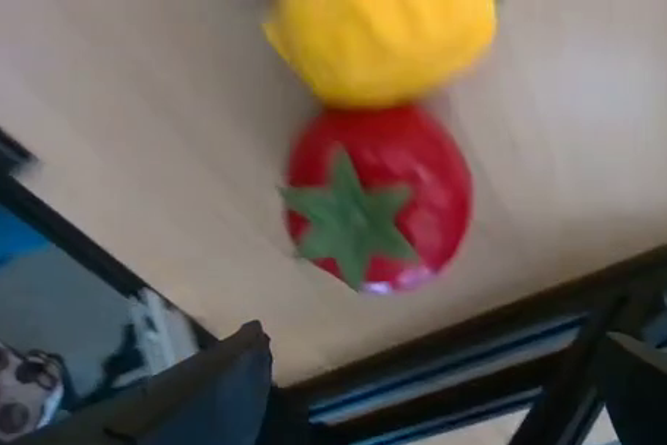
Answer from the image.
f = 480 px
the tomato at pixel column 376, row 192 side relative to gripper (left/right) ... left
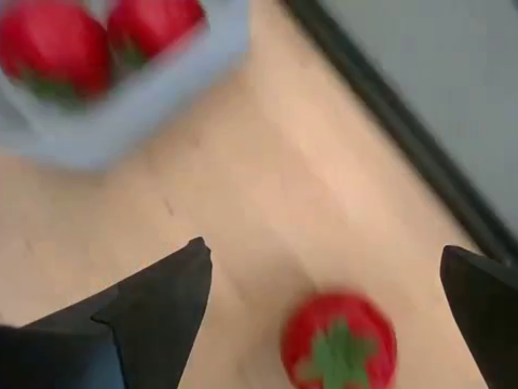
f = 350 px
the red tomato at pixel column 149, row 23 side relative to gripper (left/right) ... left
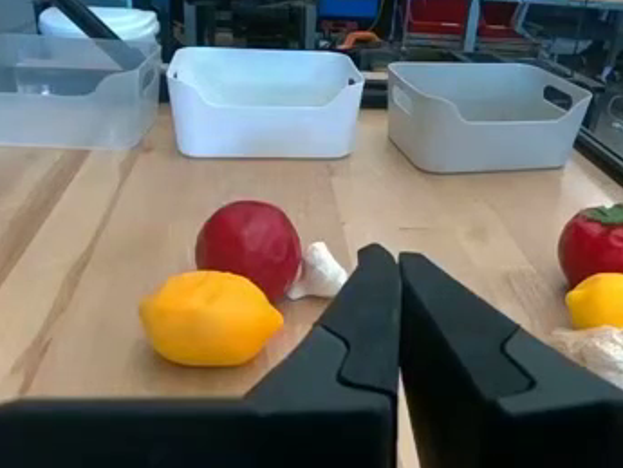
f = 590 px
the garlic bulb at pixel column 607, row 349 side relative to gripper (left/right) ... right
